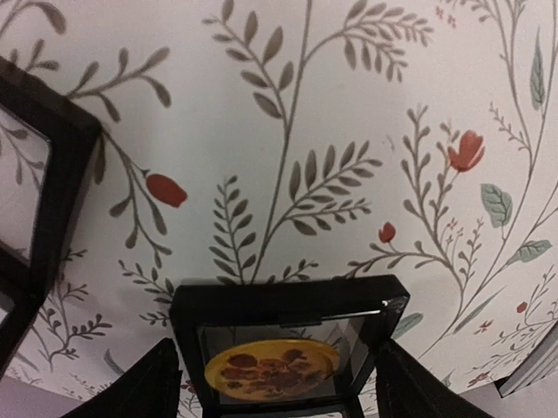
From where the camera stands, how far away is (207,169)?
0.222ft

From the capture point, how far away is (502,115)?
0.06 meters

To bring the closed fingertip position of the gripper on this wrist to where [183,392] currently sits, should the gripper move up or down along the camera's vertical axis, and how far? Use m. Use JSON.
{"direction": "down", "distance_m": 0.040}

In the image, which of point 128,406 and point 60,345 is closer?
point 128,406

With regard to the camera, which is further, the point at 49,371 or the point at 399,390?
the point at 49,371

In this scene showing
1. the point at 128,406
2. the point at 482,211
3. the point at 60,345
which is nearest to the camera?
the point at 128,406

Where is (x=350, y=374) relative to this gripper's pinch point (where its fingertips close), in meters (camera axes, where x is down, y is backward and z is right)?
(0.011, -0.005, 0.027)

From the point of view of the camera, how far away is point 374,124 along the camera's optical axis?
0.212 feet

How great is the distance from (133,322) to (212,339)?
3.7 centimetres

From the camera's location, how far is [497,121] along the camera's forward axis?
2.54 inches

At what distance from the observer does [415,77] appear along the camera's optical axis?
59 millimetres

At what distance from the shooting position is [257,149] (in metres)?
0.07

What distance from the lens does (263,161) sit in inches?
2.66

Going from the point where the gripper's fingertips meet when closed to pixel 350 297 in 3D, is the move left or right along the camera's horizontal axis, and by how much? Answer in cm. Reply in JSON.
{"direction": "right", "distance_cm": 2.1}

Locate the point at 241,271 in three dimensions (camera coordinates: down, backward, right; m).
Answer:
(0.019, -0.083, -0.010)

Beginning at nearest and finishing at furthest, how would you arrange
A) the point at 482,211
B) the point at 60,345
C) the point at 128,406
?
1. the point at 128,406
2. the point at 482,211
3. the point at 60,345

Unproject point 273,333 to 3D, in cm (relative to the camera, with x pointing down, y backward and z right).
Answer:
(3.7, -7.9, -0.1)

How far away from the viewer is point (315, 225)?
0.08 m

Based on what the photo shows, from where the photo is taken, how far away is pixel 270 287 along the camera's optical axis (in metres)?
0.08

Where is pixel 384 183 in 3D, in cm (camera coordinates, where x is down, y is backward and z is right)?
(-0.5, -7.2, 2.7)

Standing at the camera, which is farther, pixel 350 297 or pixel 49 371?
pixel 49 371

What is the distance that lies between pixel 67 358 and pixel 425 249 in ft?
0.54

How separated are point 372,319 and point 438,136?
55mm

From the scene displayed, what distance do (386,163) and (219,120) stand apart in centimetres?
4.1

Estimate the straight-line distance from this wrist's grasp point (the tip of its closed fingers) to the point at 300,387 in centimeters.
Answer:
1.7

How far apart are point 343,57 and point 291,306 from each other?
6.3 cm

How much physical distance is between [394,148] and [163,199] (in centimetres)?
5.8
